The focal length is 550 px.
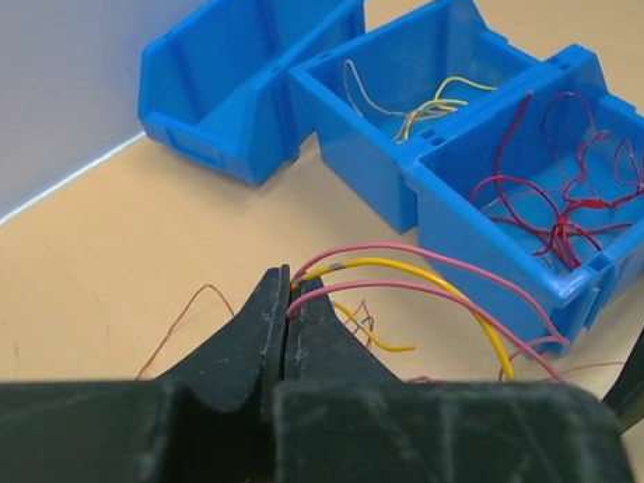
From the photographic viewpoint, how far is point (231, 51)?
2.037 ft

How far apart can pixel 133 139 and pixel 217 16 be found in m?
0.168

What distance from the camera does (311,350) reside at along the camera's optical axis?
0.296 ft

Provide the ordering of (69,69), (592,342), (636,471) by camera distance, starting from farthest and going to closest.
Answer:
(69,69), (592,342), (636,471)

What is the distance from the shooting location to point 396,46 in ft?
1.702

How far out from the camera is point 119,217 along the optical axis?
546 mm

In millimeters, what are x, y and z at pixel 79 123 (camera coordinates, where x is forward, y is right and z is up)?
(570, -257, 125)

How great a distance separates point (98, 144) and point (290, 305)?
55.6 centimetres

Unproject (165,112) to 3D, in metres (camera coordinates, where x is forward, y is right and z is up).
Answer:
(0.572, -0.165, 0.136)

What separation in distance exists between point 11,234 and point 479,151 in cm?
46.0

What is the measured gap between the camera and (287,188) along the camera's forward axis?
54.4 cm

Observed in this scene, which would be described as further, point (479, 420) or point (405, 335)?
point (405, 335)

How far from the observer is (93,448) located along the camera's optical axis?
32 mm

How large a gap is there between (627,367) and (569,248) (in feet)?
0.845

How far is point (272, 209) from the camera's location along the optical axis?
20.81 inches

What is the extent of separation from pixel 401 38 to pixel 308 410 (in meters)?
0.529

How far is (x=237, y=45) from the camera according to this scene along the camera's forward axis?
62.4 cm

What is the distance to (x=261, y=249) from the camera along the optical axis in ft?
1.642

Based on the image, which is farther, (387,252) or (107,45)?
(107,45)

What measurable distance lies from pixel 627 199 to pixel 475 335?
0.187 metres

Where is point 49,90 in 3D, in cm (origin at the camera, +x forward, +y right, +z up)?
(53.0, -26.9, 14.9)

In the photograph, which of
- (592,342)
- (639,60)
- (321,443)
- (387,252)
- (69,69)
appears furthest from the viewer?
(639,60)

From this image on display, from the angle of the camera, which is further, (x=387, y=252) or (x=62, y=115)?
(x=62, y=115)
